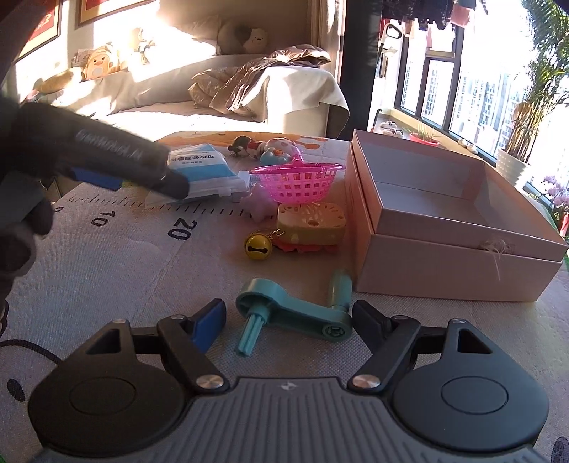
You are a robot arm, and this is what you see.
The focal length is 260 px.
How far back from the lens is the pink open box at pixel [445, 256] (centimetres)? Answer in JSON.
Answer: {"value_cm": 15.5}
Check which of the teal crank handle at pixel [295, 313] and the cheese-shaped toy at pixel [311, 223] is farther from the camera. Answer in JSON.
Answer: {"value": "cheese-shaped toy"}
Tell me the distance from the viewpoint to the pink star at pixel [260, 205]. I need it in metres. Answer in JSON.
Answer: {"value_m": 0.238}
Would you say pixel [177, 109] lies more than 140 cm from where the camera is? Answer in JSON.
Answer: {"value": false}
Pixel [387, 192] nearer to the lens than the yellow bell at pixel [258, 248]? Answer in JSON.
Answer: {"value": false}
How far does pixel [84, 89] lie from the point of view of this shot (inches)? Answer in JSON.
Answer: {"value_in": 45.6}
